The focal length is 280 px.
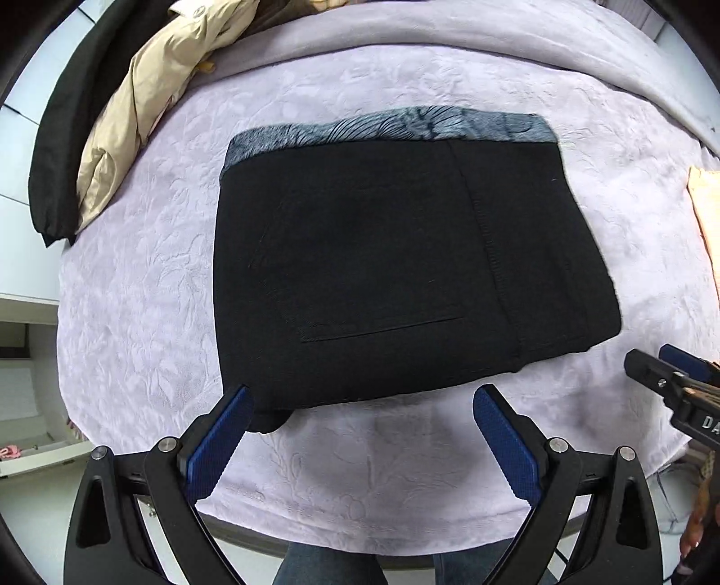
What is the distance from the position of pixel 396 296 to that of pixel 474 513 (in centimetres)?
19.5

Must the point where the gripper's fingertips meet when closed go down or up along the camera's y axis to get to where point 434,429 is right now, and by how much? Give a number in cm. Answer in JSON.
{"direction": "down", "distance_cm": 6.1}

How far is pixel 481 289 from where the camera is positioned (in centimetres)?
14.8

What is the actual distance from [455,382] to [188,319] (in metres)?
0.24

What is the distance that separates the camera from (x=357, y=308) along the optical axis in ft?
0.49

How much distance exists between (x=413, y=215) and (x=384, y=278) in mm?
43

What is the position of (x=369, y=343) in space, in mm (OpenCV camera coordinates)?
(4, 21, 148)

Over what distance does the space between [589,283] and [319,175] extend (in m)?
0.19

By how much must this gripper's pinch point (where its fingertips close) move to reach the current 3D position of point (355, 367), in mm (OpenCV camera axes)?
(-3, -1, 16)

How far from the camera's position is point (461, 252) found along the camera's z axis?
0.15m

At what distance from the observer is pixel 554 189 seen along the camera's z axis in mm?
158

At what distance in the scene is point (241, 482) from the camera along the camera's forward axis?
0.666 feet

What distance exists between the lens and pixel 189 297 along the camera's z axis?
0.24m

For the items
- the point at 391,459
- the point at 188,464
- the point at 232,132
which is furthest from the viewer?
the point at 232,132

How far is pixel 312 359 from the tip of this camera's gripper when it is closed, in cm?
3.2

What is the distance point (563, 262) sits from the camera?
144 mm

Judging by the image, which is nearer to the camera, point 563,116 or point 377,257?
point 377,257

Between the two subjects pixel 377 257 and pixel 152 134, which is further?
pixel 152 134

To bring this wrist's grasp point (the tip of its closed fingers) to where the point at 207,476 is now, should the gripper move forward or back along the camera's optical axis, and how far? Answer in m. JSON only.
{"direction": "back", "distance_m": 0.066}

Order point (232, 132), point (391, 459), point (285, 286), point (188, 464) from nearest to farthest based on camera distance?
point (188, 464) < point (285, 286) < point (391, 459) < point (232, 132)

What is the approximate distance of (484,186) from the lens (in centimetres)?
15.9

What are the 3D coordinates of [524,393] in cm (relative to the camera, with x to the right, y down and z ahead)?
(13.0, 7.1, 18.6)

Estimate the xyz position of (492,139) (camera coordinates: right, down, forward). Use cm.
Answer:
(9.7, -12.3, 16.2)

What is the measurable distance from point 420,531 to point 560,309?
0.21 m

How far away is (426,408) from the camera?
0.19 meters

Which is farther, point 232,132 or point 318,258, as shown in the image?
point 232,132

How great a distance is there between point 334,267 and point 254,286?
4.9 centimetres
